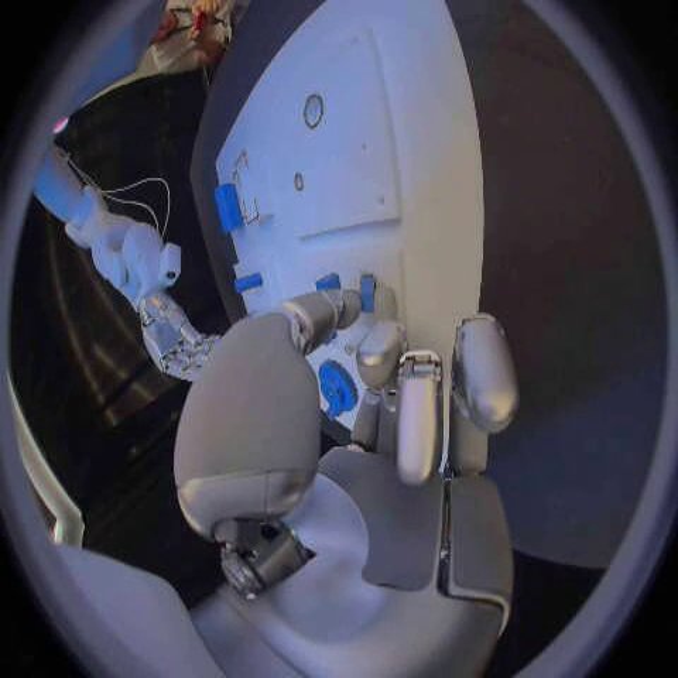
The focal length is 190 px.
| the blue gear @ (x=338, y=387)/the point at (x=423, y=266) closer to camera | point at (x=423, y=266) |
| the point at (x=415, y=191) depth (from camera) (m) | 0.097 |
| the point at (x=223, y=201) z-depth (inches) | 8.7 |
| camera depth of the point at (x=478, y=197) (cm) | 7.7 |
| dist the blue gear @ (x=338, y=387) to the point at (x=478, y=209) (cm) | 19.0 |
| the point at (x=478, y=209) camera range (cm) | 8.0 |
